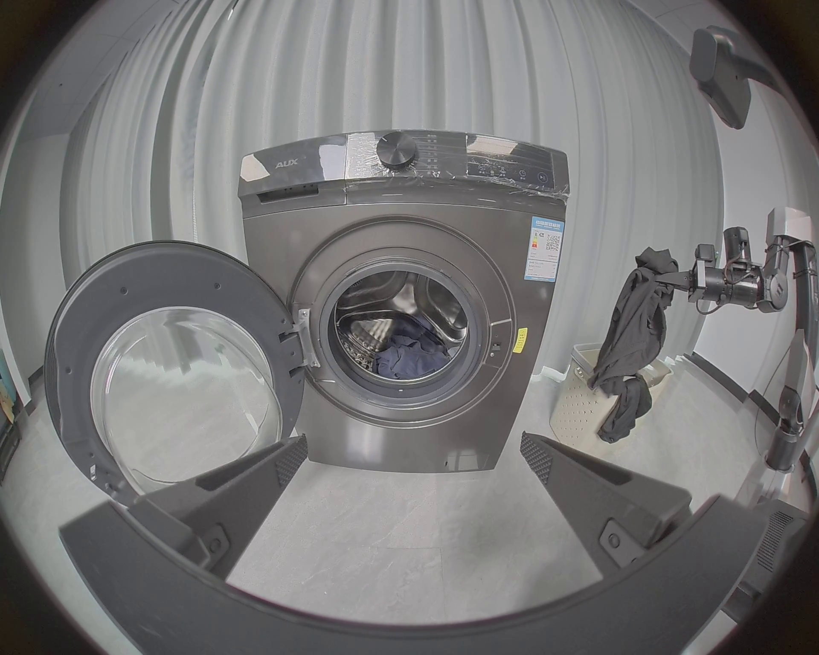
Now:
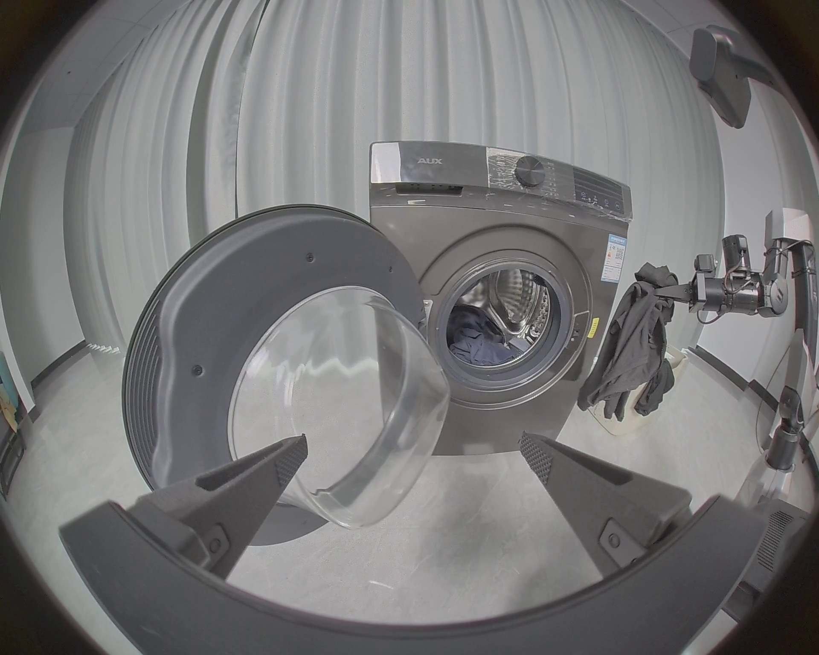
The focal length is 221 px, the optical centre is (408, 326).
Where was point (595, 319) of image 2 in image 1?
[522, 329]
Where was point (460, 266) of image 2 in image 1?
[331, 272]
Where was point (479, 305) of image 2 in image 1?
[411, 311]
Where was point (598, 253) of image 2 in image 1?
[516, 244]
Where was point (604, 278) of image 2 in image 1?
[529, 276]
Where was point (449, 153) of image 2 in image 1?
[306, 150]
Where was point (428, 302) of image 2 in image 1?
[305, 311]
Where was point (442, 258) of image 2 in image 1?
[311, 264]
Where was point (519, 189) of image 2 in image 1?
[383, 174]
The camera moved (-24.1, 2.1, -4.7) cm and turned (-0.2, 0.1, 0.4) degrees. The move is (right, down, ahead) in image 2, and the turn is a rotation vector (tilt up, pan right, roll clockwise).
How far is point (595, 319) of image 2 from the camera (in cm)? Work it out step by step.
Same point in image 1: (522, 329)
Lens distortion: too large to triangulate
Estimated depth ≈ 44.4 cm
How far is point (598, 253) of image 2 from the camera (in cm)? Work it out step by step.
Same point in image 1: (516, 244)
Lens distortion: too large to triangulate
Estimated depth ≈ 38.2 cm
